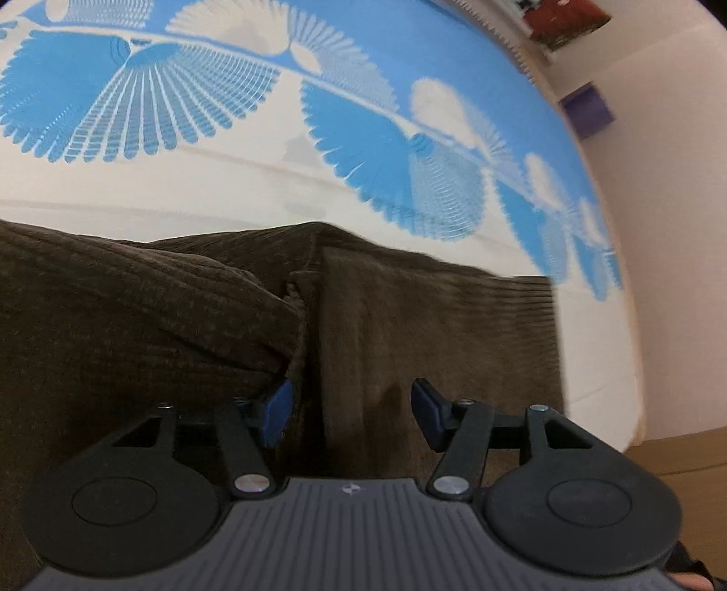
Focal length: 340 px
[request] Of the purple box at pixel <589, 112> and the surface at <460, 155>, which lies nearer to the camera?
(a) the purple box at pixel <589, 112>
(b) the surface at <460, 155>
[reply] (b)
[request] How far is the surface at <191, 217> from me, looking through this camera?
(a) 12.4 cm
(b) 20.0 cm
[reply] (b)
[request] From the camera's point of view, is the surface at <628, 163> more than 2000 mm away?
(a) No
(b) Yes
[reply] (a)
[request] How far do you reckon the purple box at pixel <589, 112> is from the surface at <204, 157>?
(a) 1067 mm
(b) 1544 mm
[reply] (b)
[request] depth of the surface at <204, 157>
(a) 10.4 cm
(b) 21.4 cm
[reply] (b)
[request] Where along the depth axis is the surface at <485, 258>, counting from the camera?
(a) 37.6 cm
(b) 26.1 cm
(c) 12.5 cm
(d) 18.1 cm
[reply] (a)
